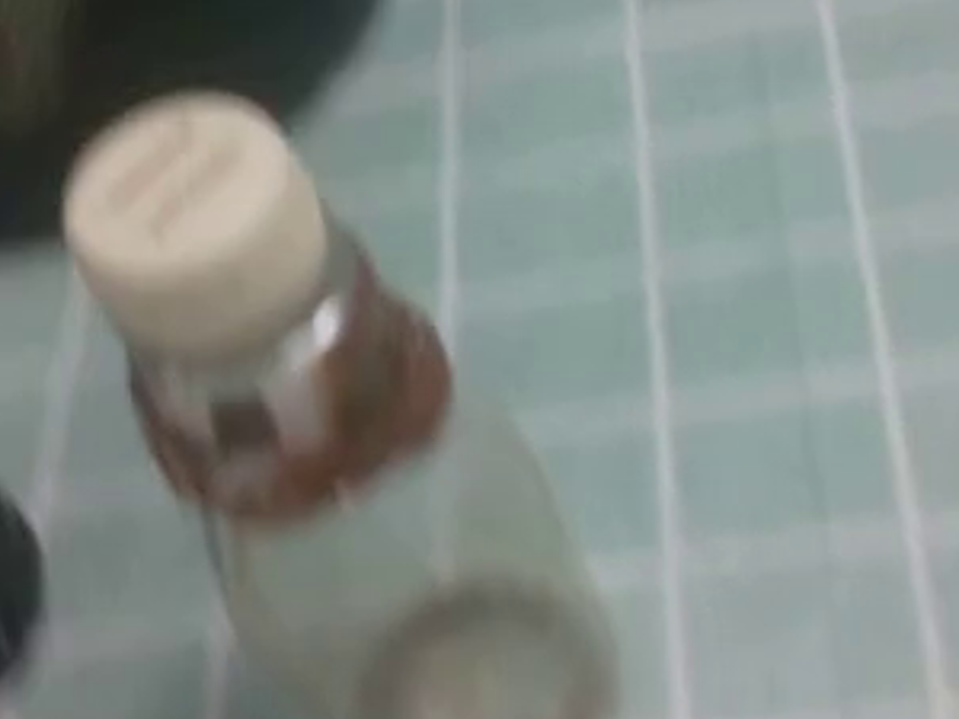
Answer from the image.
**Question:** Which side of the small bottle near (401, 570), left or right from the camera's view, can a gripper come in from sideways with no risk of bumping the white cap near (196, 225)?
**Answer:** right

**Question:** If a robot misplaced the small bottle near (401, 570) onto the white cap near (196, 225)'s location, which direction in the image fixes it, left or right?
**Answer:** right

